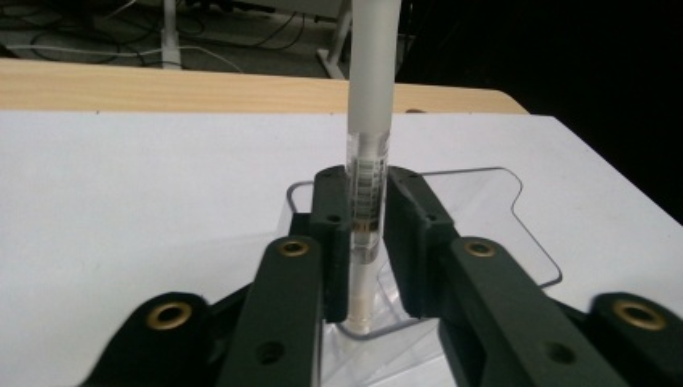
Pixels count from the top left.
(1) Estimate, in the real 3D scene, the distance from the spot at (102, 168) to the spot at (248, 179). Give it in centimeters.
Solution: 9.4
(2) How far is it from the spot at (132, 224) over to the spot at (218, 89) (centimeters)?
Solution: 19.3
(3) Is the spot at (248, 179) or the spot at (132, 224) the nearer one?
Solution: spot at (132, 224)
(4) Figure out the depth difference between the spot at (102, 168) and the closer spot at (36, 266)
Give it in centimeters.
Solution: 5.1
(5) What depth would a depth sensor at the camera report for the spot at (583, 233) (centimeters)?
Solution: 35.0
